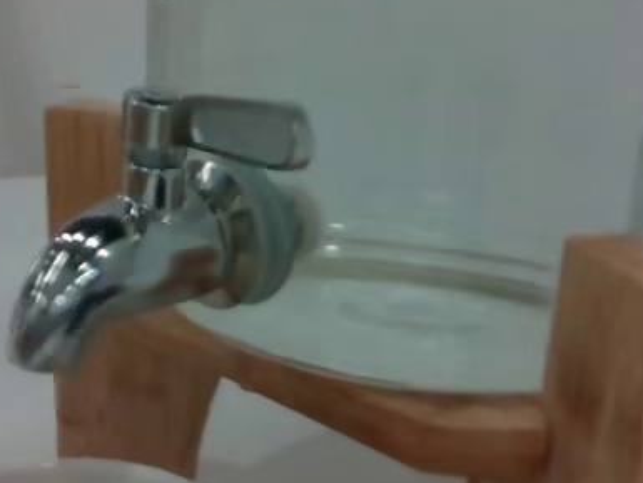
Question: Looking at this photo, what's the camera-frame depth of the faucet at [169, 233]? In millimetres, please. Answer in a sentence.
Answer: Its depth is about 208 mm.

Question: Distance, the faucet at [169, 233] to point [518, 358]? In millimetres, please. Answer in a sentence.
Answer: I get 83 mm.

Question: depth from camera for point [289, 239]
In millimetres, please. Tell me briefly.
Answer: About 221 mm from the camera.

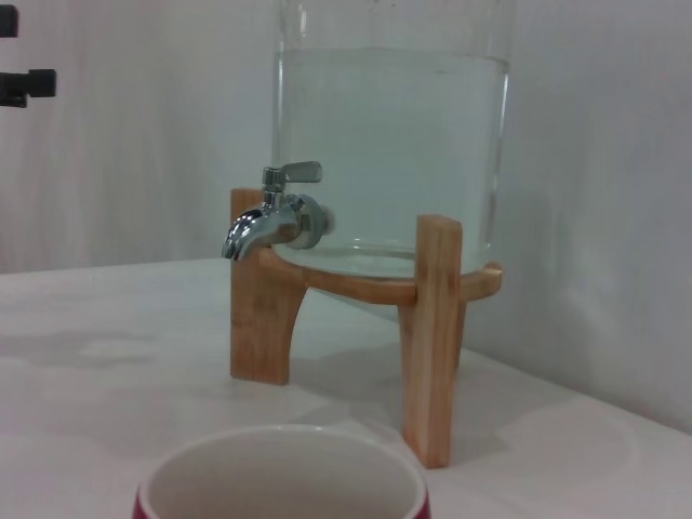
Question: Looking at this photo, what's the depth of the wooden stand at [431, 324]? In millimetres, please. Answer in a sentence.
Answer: Its depth is about 365 mm.

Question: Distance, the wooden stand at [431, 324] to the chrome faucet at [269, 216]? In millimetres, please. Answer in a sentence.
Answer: I get 112 mm.

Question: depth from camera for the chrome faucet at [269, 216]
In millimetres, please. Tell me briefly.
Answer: About 380 mm from the camera.

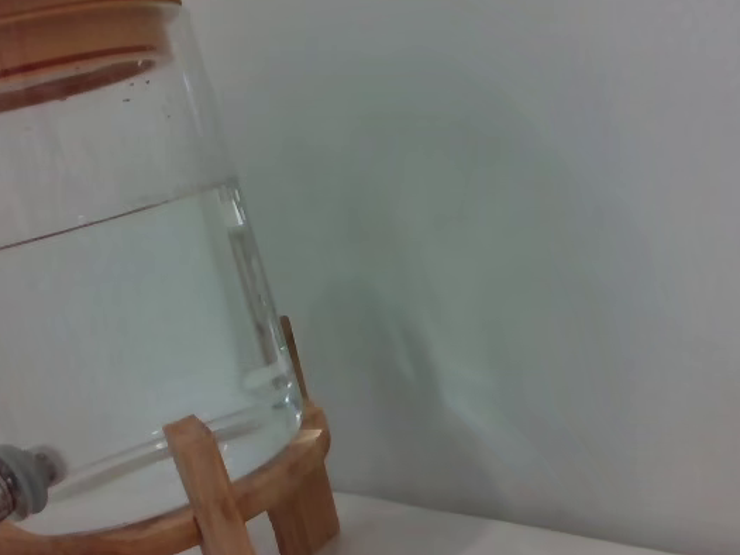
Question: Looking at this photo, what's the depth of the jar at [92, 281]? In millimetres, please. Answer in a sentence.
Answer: Its depth is about 348 mm.

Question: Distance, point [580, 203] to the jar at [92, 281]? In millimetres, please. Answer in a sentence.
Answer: I get 221 mm.

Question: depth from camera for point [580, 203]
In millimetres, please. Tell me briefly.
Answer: About 403 mm from the camera.

